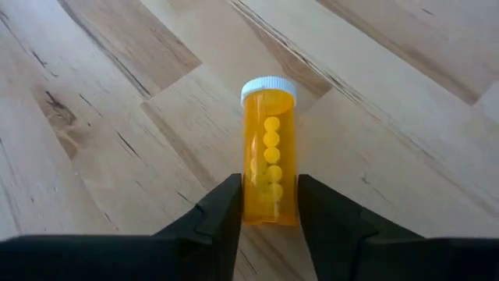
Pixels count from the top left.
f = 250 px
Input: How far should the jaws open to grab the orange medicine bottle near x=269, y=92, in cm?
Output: I'd put it at 2.0 cm.
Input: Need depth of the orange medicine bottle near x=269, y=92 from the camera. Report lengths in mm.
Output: 108 mm or so.
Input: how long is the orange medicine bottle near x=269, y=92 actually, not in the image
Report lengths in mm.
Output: Best guess, 59 mm.
